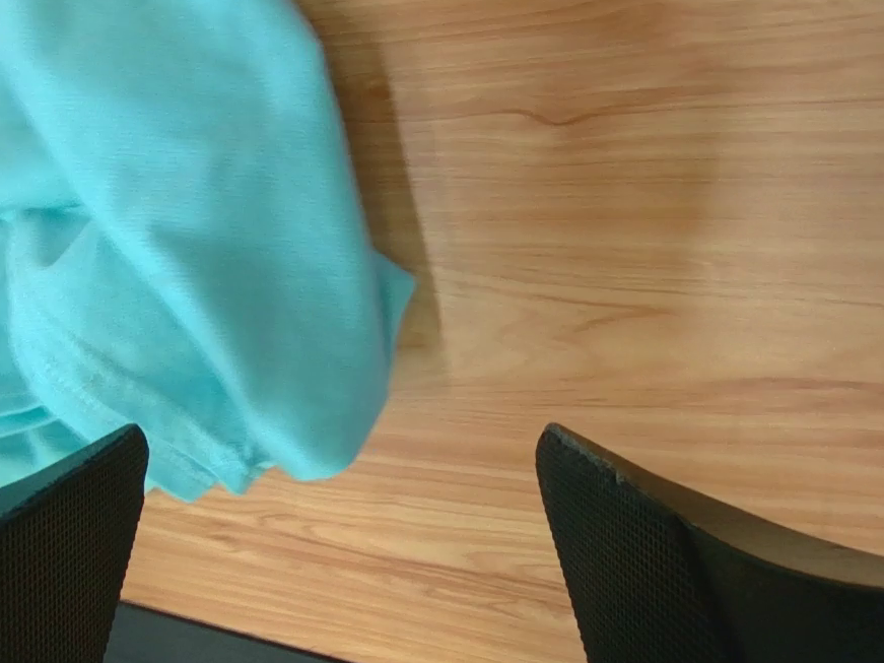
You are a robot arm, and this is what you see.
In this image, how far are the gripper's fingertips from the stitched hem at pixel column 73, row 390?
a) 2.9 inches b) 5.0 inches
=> b
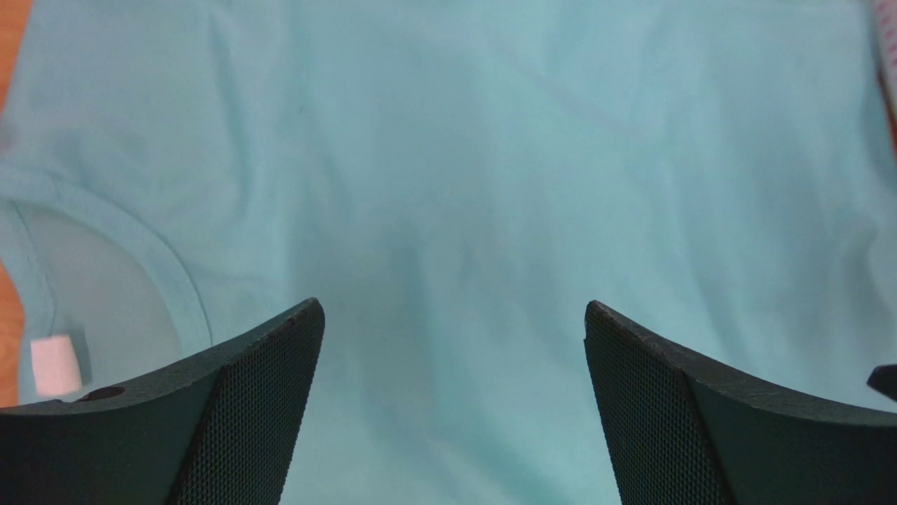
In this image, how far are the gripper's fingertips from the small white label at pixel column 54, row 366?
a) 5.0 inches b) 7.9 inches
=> b
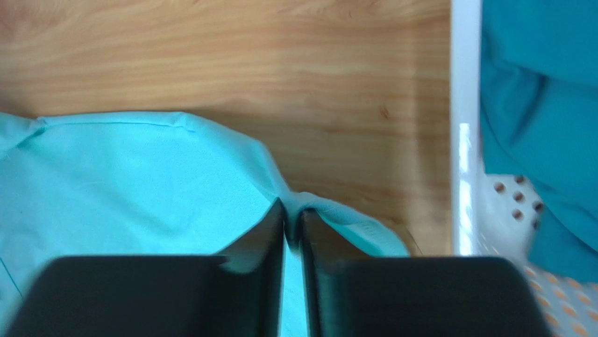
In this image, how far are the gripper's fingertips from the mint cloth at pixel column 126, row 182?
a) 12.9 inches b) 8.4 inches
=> b
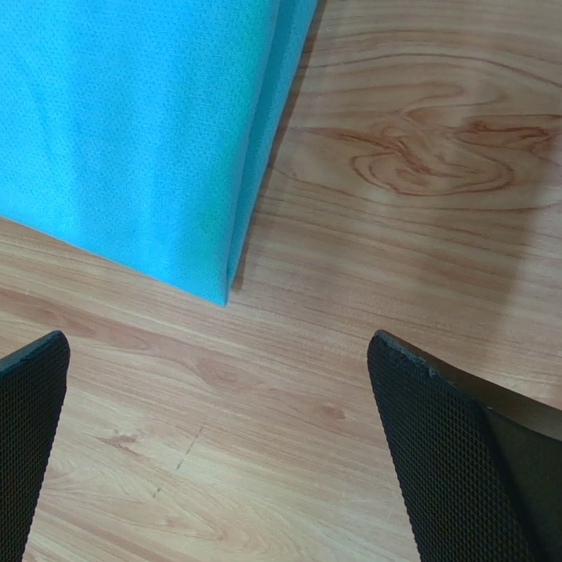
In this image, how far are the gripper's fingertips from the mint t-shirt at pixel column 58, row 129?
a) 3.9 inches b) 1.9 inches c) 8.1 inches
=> a
